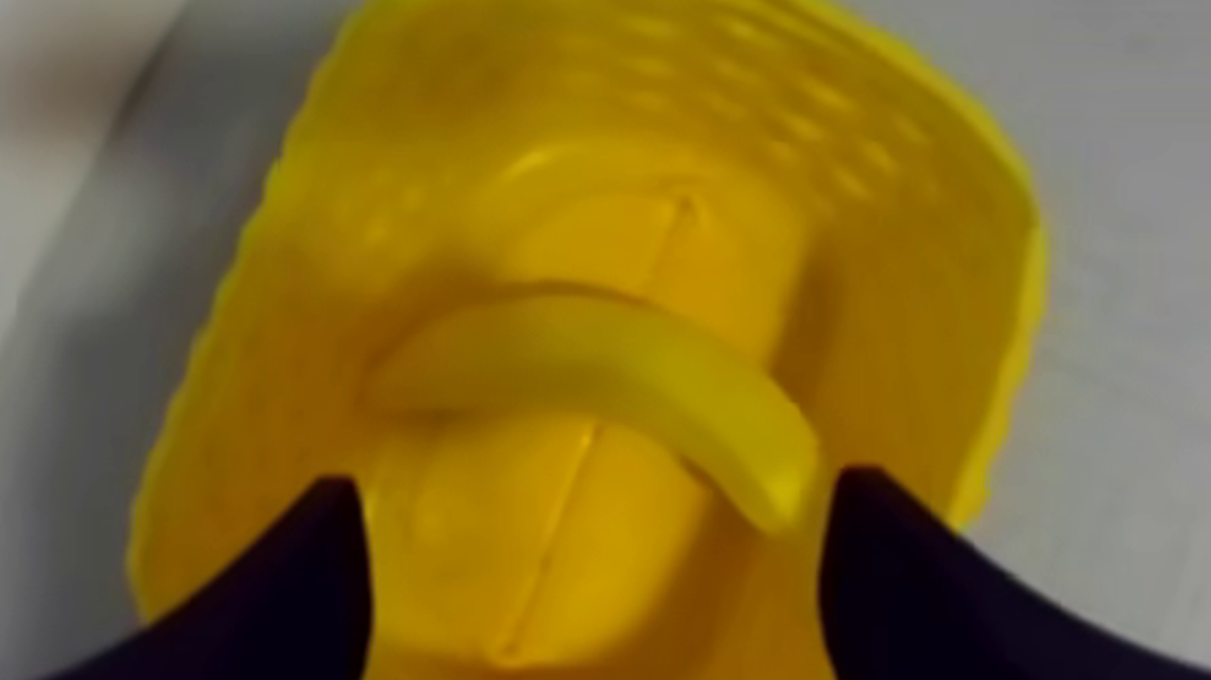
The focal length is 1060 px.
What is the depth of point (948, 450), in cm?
24.7
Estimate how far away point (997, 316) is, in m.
0.25
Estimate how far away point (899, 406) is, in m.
0.29
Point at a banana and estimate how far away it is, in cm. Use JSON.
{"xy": [608, 379], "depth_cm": 31.1}
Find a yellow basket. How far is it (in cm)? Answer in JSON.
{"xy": [983, 229], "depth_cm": 26.1}
